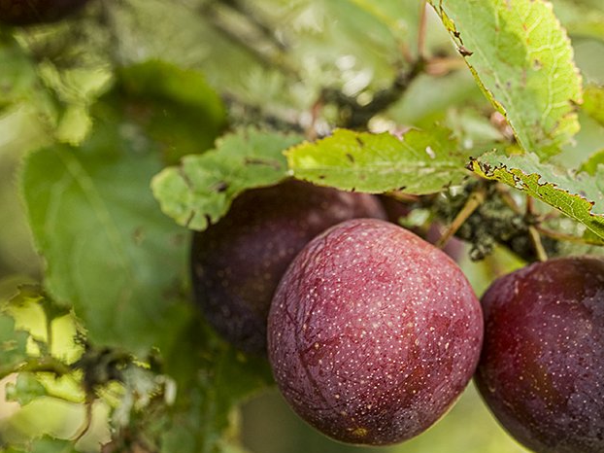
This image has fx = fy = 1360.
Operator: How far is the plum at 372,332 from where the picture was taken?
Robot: 251 millimetres
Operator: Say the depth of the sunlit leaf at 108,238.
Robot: 321 millimetres
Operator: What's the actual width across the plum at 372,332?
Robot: 42 millimetres
